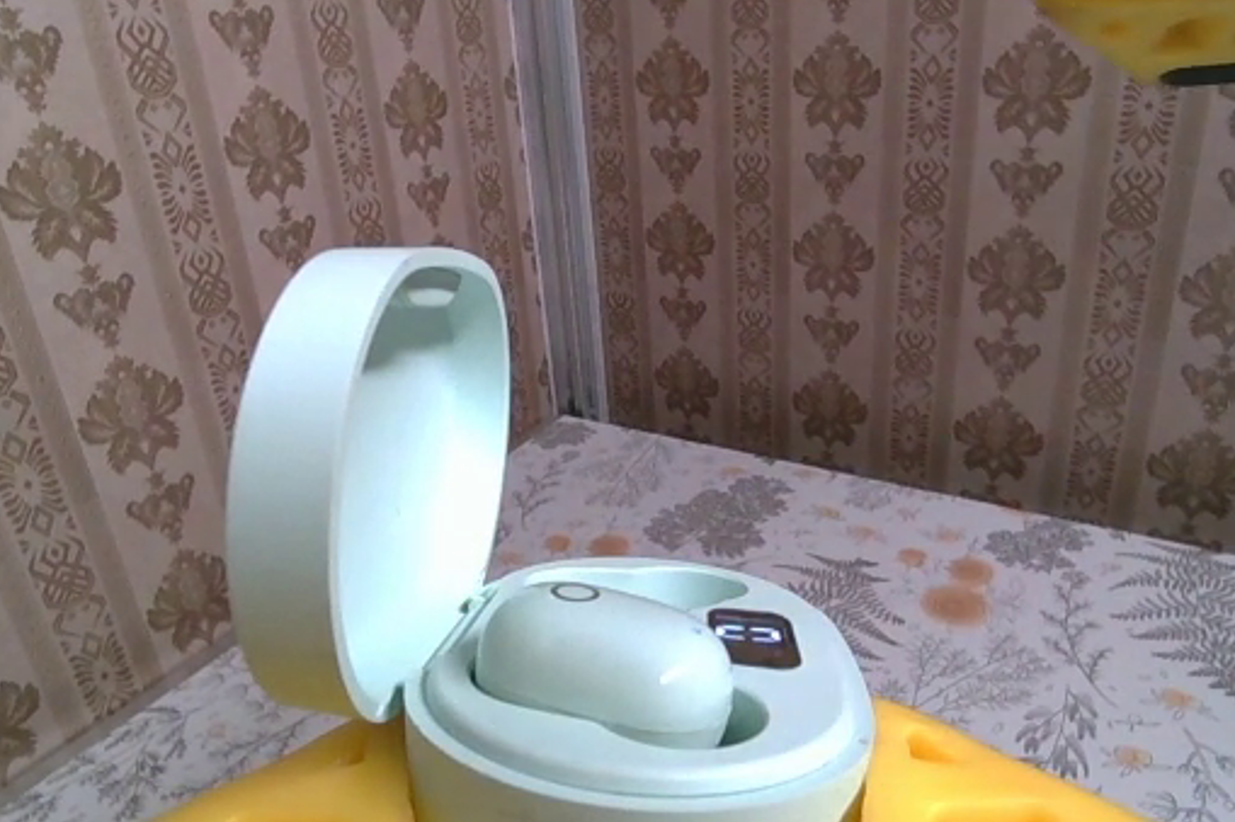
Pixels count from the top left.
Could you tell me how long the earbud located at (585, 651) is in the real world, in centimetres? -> 2.2 cm
